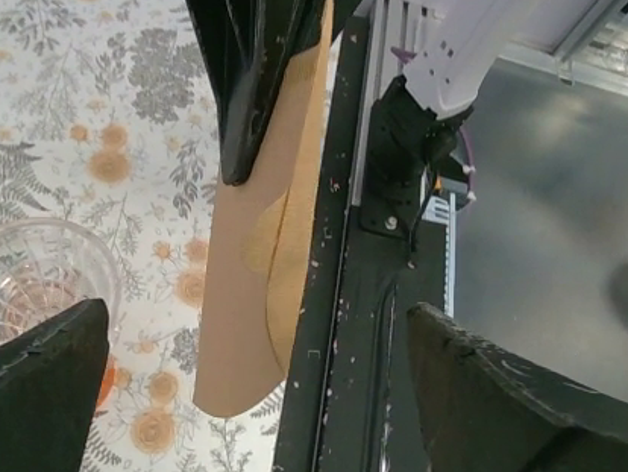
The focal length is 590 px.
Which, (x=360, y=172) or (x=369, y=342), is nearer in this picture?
(x=369, y=342)

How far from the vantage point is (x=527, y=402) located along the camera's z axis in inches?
3.43

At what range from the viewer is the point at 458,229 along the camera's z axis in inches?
28.66

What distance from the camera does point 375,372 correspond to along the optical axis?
612mm

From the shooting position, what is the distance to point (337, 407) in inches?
22.99

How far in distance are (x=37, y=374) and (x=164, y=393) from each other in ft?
1.549

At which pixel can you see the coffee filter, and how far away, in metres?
(244, 327), 0.164 metres

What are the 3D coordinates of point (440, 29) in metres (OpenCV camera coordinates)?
(0.115, -0.189, 0.555)

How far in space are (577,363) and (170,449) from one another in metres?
0.454

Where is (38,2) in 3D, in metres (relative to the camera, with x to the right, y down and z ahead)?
(-0.351, -0.298, 0.723)

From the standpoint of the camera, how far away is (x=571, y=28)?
3.000ft

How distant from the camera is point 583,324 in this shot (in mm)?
712

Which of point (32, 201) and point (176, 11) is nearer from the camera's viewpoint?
point (32, 201)

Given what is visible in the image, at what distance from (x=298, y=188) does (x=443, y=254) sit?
57.2 centimetres

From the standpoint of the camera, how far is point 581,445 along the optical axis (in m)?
0.070

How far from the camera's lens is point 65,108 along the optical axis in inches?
26.01

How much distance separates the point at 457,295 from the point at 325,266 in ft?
0.505

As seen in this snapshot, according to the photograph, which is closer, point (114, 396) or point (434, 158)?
point (114, 396)
